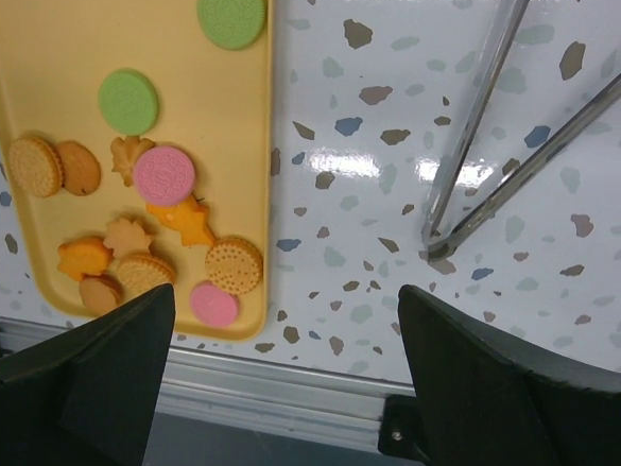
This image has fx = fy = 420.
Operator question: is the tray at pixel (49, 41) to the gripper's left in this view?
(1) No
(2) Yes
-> 2
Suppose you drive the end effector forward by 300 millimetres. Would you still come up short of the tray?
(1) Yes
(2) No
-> 2
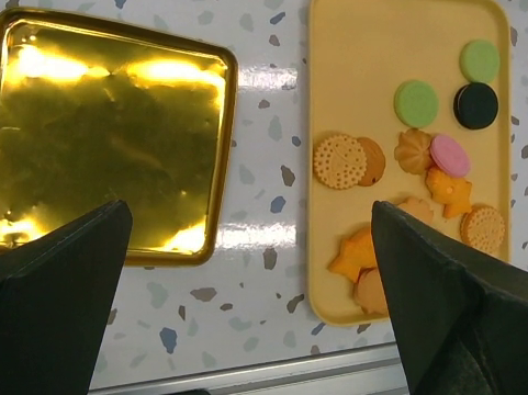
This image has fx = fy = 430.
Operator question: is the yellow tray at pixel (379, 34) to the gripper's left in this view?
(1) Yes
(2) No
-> 2
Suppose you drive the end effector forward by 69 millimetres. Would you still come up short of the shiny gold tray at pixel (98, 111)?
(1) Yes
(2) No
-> 1
